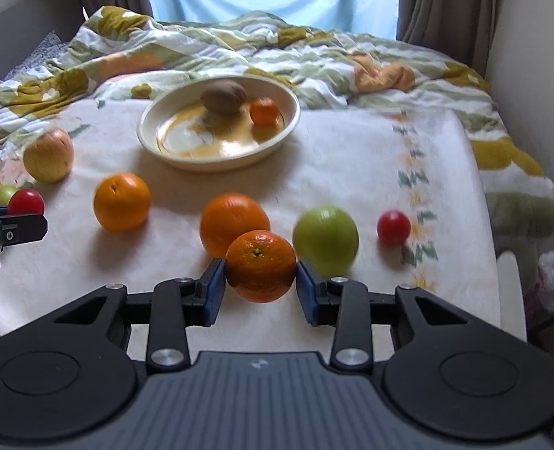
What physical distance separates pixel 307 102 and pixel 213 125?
1.078 ft

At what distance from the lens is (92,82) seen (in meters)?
0.851

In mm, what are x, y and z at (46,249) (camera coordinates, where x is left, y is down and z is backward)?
(234, 31, -259)

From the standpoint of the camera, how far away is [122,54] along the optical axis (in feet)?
2.722

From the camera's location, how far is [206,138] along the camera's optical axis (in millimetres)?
352

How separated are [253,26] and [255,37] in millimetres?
115

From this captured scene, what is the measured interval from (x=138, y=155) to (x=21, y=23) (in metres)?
1.366

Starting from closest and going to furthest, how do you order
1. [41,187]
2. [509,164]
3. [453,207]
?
[453,207] < [41,187] < [509,164]

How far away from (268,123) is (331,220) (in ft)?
0.602

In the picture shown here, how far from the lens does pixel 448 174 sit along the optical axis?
311mm

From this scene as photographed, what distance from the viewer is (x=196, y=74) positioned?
773 mm

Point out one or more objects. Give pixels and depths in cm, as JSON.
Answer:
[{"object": "red tomato", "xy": [393, 226], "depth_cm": 25.0}, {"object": "green apple", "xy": [325, 238], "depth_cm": 21.8}, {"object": "small mandarin", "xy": [260, 266], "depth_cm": 12.9}, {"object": "yellow apple", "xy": [49, 156], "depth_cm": 28.7}]

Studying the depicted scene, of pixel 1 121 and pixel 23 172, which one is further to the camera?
pixel 1 121

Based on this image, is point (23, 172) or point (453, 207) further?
point (23, 172)

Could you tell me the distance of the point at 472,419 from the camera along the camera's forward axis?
3.8cm

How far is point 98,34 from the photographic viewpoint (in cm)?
91.6

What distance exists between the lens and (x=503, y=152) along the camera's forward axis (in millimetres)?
464

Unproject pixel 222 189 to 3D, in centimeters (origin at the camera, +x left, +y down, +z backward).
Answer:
(5.4, -3.5, -30.8)
